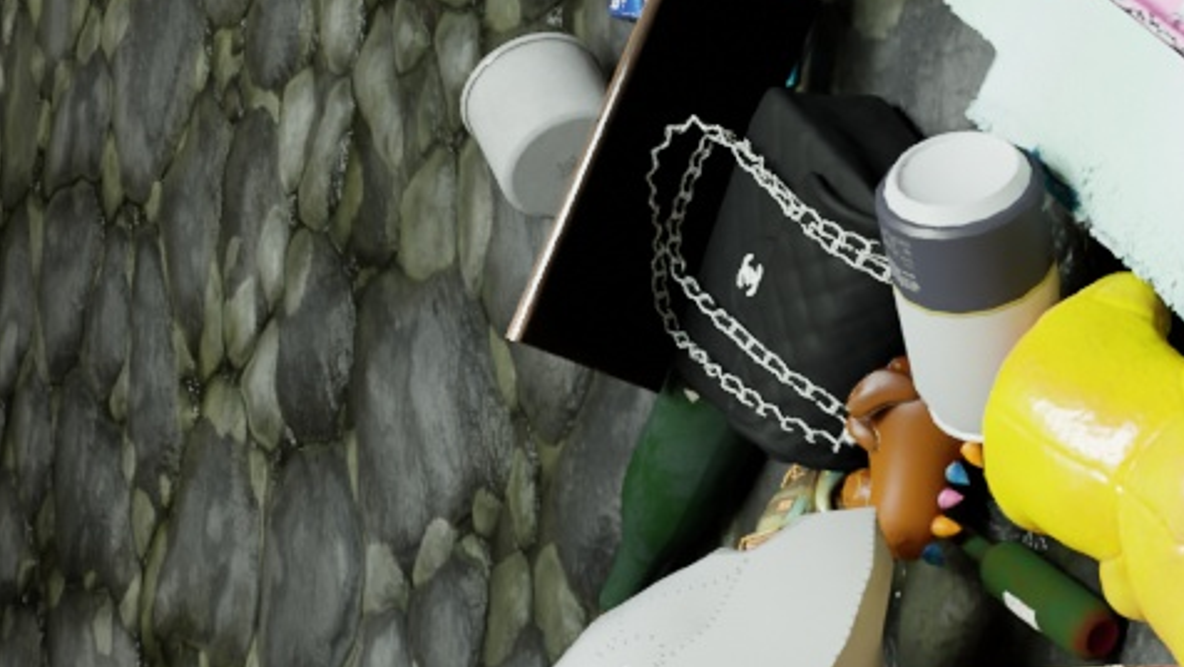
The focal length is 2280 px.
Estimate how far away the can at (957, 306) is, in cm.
89.6
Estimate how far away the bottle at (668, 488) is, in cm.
116.6
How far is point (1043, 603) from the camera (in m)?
0.926
